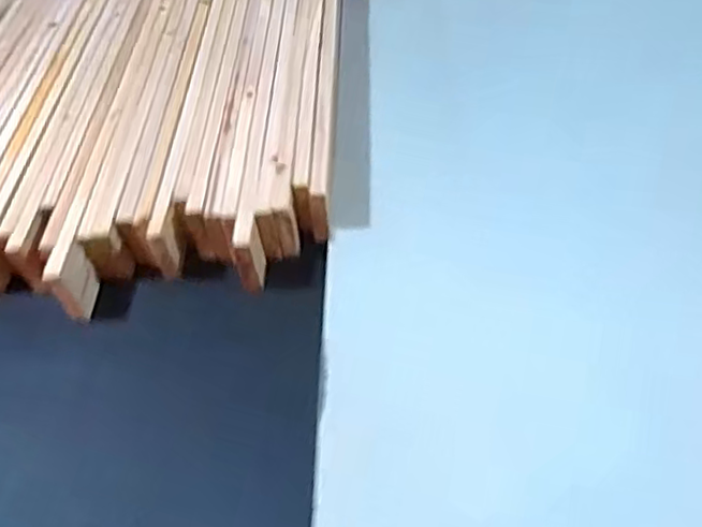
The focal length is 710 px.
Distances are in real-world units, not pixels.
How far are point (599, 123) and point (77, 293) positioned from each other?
577 mm

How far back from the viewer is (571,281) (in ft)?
2.011

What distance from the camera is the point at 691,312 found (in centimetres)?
56.2

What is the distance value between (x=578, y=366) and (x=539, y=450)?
8.1 centimetres

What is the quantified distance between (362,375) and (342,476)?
0.272 feet

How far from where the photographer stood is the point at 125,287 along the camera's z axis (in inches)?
25.25

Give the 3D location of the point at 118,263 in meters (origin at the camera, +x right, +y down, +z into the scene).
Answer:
(-0.208, 0.000, 0.636)

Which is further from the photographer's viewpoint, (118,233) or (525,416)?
(118,233)

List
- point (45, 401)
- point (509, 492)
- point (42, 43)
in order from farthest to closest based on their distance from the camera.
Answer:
point (42, 43) → point (45, 401) → point (509, 492)

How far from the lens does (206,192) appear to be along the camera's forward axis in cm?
62.6

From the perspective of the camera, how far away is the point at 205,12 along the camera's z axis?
2.741 feet

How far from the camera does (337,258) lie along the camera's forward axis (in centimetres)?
61.8

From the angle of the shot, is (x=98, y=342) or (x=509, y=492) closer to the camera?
(x=509, y=492)

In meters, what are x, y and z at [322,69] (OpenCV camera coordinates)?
(-0.030, -0.202, 0.730)

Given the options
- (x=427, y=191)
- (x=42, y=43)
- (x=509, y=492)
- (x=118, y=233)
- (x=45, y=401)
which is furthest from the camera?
(x=42, y=43)

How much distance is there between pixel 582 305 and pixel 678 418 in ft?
0.398

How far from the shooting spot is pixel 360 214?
655mm

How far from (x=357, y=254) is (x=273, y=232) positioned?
7.7 cm

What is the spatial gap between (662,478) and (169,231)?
422 millimetres

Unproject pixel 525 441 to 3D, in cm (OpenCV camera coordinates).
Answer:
(12.6, 12.9, 52.1)

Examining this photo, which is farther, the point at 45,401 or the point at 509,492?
the point at 45,401

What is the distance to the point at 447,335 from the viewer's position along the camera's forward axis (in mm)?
585

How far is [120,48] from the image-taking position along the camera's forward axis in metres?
0.810
